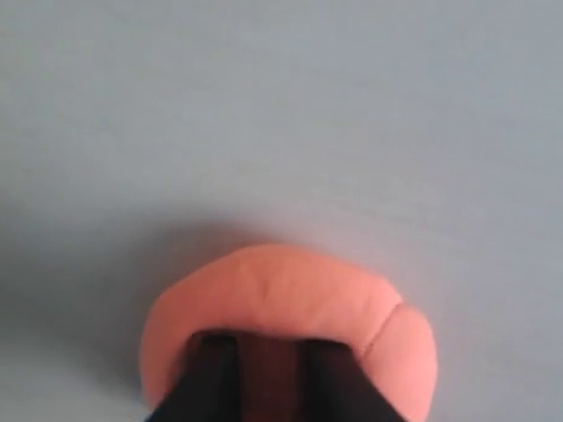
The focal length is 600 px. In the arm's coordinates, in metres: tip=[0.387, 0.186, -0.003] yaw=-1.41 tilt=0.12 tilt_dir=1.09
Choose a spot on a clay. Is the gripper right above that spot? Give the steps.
Clay: at (283, 286)
Going straight down, the gripper lands at: (276, 380)
Gap right in the image ≈ 0.001 m
Gap up in the image ≈ 0.021 m
Image right, in the arm's axes = (cos(yaw), sin(yaw)) = (cos(-1.41), sin(-1.41)) = (0.160, -0.987)
Image up, in the arm's axes = (-sin(yaw), cos(yaw)) = (0.987, 0.160)
Move = gap right × image right + gap up × image up = 0.001 × (0.160, -0.987) + 0.021 × (0.987, 0.160) = (0.021, 0.002) m
Goal = tip + move = (0.387, 0.186) + (0.021, 0.002) = (0.408, 0.188) m
Distance to move = √(0.021² + 0.002²) = 0.021 m
Lined up (within 0.02 m)? 0.021 ≥ 0.02, so no
